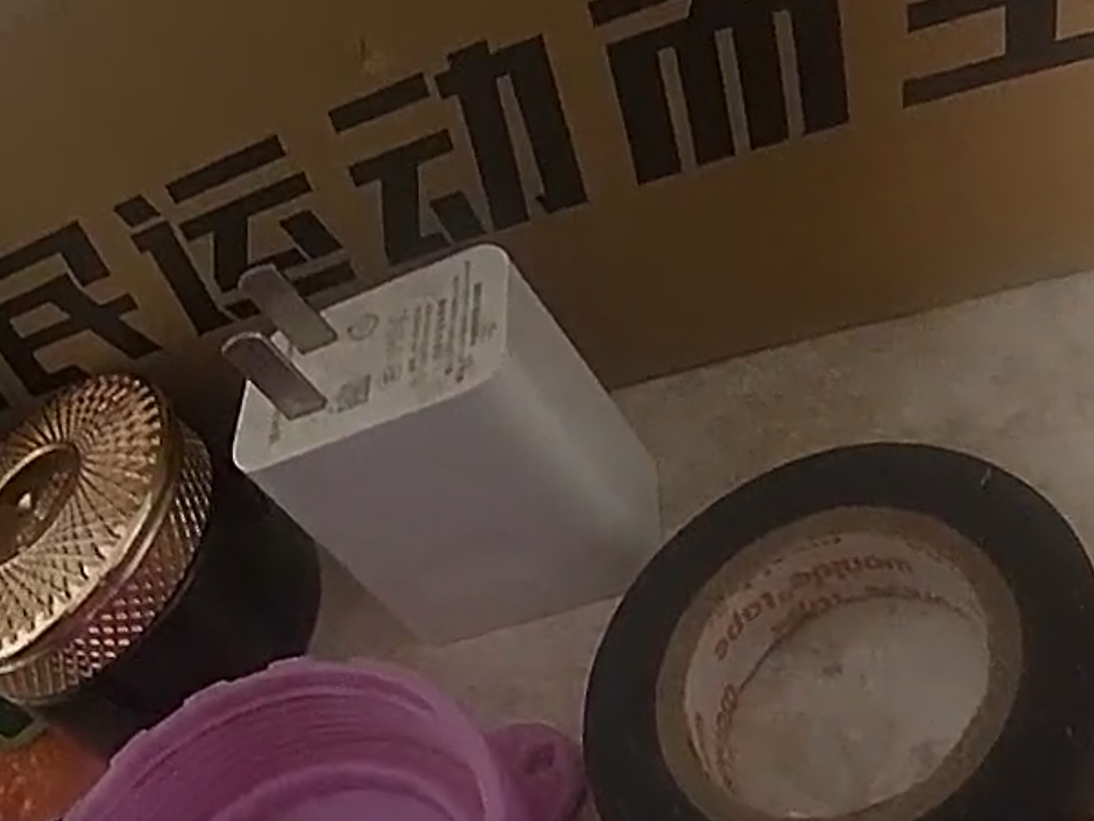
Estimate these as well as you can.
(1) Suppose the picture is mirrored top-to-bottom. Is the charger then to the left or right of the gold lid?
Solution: right
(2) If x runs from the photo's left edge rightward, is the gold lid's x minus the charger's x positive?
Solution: no
